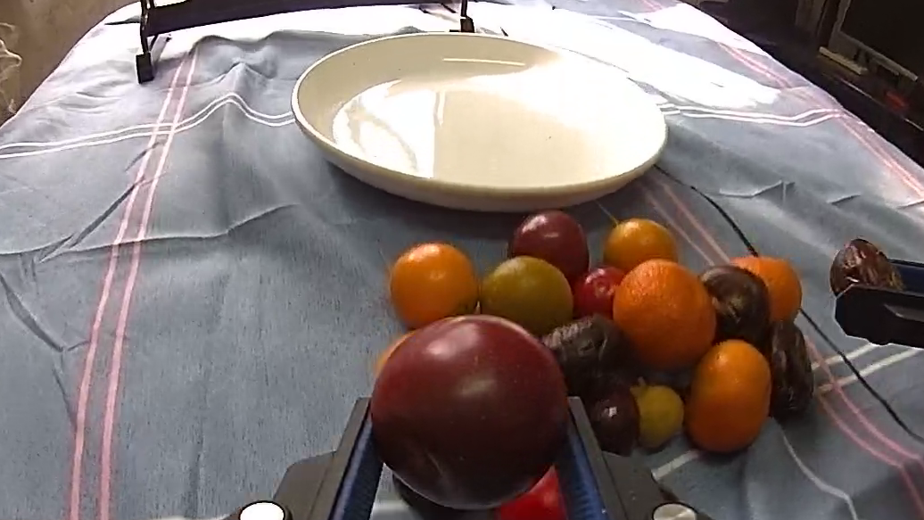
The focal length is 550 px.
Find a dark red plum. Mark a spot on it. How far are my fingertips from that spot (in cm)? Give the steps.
Where the fingertips would meet: at (465, 421), depth: about 13.1 cm
Dark red plum: at (470, 411), depth: about 10.2 cm
Forward = object depth - fingertip depth = 10.2 - 13.1 = -2.9 cm
Right of the fingertips: about 0.1 cm
Down from the fingertips: about -1.0 cm
Total distance = sqrt(forward^2 + right^2 + down^2) = sqrt((-2.9)^2 + 0.1^2 + (-1.0)^2) = 3.1 cm
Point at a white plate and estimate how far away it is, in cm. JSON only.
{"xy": [477, 119], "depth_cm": 39.0}
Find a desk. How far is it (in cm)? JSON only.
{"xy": [28, 318], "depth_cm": 21.3}
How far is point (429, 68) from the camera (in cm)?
44.0
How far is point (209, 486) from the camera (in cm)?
17.2
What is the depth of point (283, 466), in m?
0.183
